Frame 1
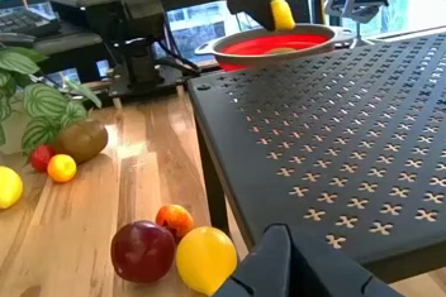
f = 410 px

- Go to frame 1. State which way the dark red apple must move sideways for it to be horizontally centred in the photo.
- right
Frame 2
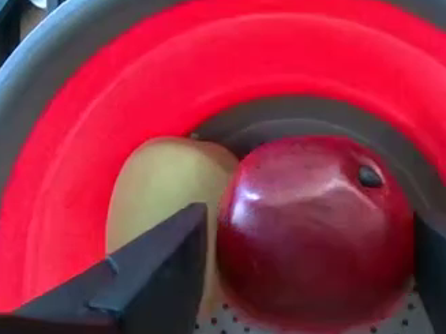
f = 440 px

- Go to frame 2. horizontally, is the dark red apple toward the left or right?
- right
